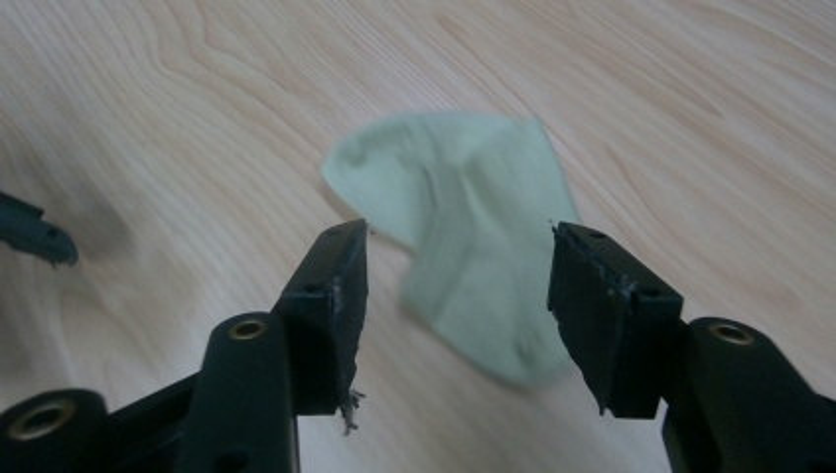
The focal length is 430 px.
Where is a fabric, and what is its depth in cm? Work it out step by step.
Pixel: (450, 182)
Edges: (408, 114), (566, 357)
Size in the image = √((566 − 408)² + (357 − 114)²) = 290 px
Real size ≈ 13.1 cm
Depth = focal length × real size / size in the image = 430 × 13.1 / 290 = 19.4 cm
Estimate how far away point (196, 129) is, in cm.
20.8
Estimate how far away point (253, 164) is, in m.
0.200
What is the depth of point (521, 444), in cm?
15.5
